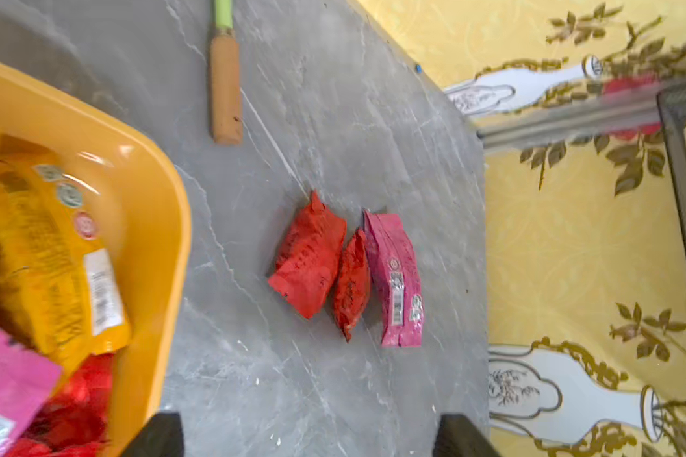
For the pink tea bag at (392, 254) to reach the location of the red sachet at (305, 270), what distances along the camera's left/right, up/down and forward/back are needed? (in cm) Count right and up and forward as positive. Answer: (-9.3, 0.0, -9.4)
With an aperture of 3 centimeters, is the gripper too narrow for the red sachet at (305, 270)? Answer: Yes
